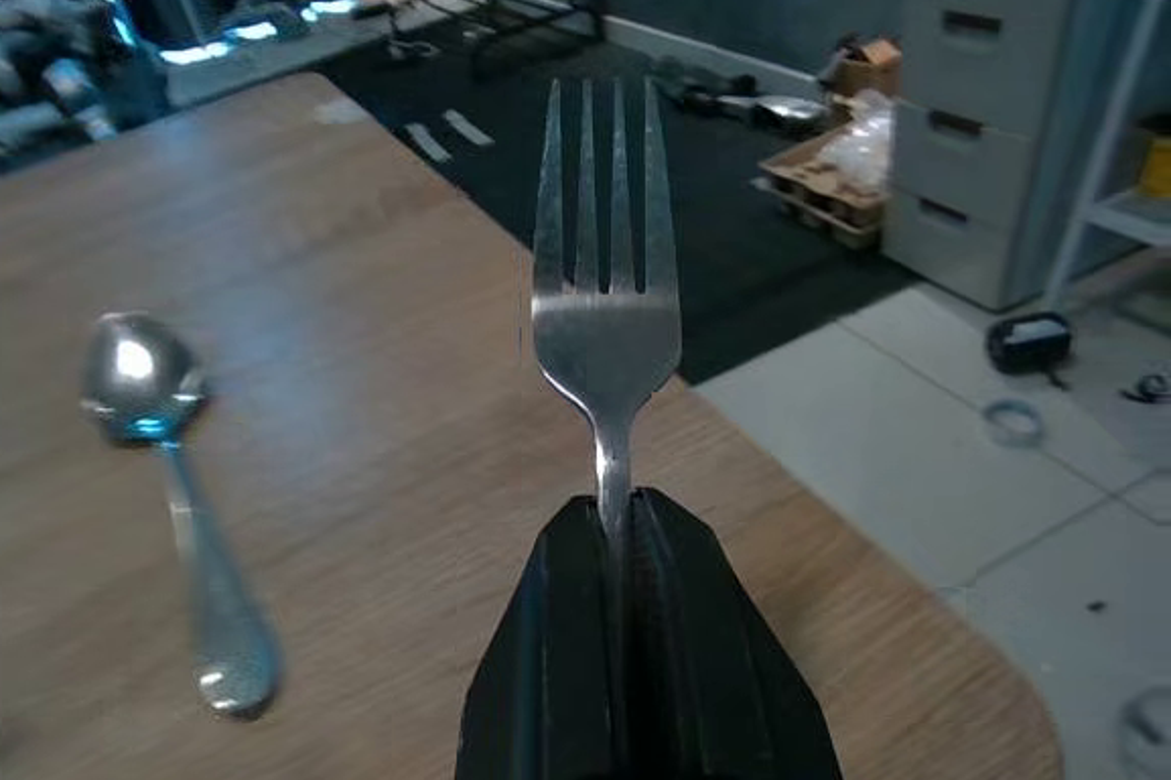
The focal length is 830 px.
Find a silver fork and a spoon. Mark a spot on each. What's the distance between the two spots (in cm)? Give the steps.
Silver fork: at (605, 344), depth ≈ 12.2 cm
Spoon: at (145, 382), depth ≈ 28.4 cm
Gap in the image plane ≈ 14.1 cm
Depth gap = 28.4 − 12.2 = 16.2 cm
Straight-line distance = √(gap in the image plane² + depth gap²) = √(14.1² + 16.2²) = 21.5 cm
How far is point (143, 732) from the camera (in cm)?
19.5
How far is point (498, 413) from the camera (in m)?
0.253
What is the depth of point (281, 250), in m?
0.375
